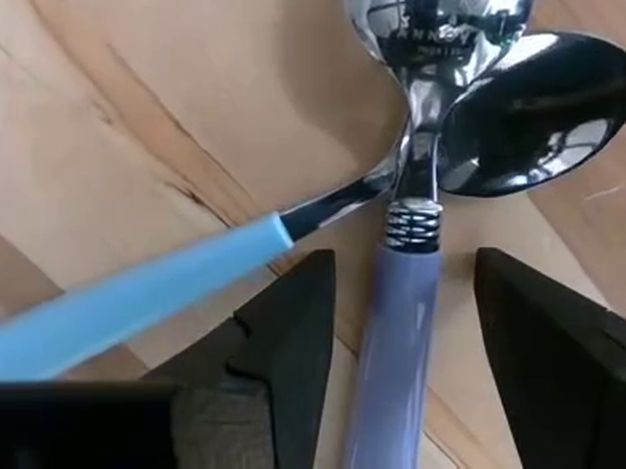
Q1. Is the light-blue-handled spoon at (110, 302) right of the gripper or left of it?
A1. Aligning the TCP with the light-blue-handled spoon at (110, 302) requires a shift to the left.

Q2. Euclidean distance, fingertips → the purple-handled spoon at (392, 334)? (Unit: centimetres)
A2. The purple-handled spoon at (392, 334) sits 1.3 cm from the gripper's fingertips.

